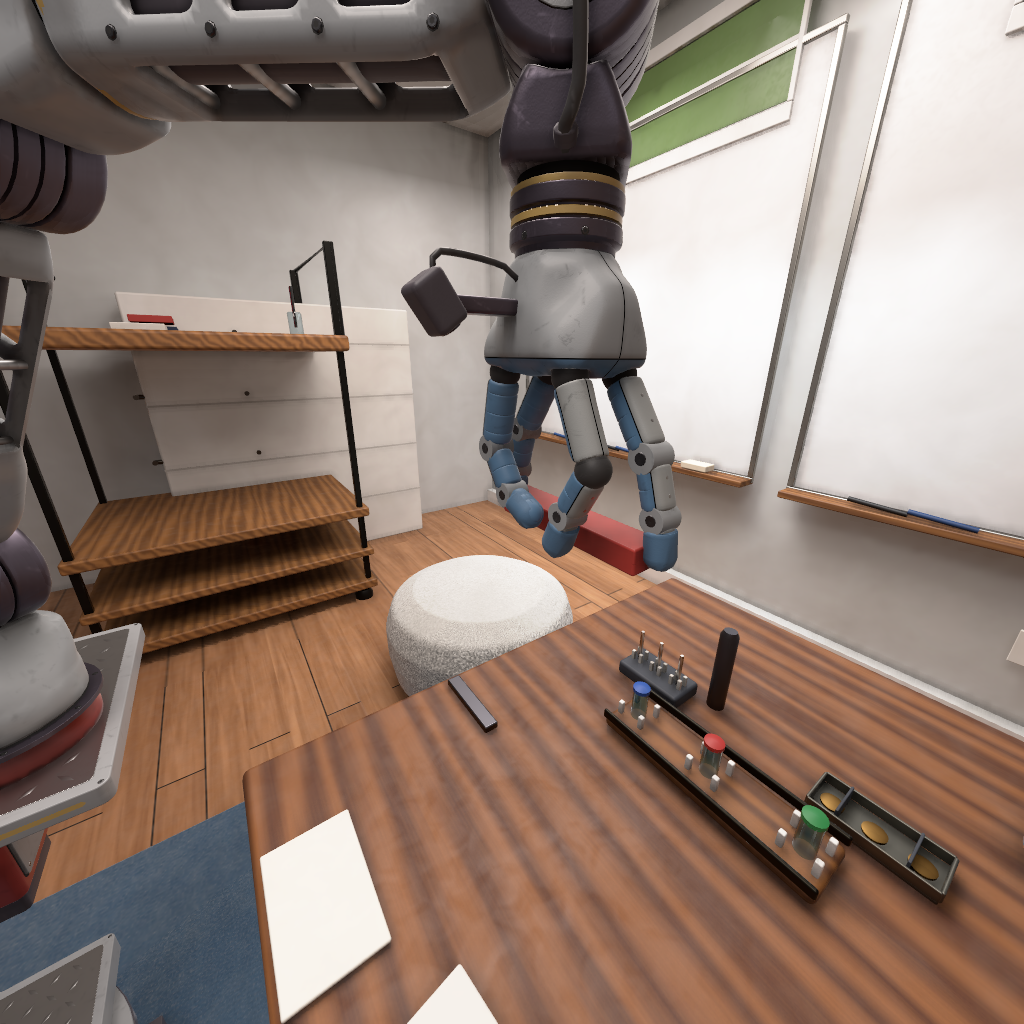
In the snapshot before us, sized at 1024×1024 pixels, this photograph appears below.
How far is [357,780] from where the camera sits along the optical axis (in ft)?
1.94

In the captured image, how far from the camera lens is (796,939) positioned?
1.414 ft

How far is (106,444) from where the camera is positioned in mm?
2451

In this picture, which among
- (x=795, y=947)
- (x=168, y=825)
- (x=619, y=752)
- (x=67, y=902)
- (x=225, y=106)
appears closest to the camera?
(x=225, y=106)

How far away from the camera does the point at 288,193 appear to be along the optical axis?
8.525 ft

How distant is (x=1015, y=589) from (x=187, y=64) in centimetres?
227.0

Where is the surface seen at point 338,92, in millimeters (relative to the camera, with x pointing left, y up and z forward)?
(100, 242, 245)

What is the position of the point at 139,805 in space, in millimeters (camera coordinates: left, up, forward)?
(1155, -910, 1319)

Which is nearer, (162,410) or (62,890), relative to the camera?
(62,890)

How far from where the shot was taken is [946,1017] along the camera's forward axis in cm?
38.1

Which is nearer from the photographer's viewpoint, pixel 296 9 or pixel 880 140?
pixel 296 9

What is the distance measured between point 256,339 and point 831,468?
244.0 centimetres

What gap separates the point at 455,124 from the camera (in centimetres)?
299.6

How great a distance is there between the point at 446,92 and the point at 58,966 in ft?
4.63

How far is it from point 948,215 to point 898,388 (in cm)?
52.7

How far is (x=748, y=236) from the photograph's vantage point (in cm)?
181.9

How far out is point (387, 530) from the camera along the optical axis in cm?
325.3

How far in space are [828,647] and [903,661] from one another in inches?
9.63

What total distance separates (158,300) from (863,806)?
313.4 cm

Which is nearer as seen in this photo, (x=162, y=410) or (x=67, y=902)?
(x=67, y=902)

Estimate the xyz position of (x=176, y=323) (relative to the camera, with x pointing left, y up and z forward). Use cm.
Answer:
(175.9, 98.8, 223.0)

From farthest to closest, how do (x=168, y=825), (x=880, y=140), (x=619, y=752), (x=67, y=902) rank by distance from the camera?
(x=880, y=140) → (x=168, y=825) → (x=67, y=902) → (x=619, y=752)

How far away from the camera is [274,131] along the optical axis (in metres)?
2.48
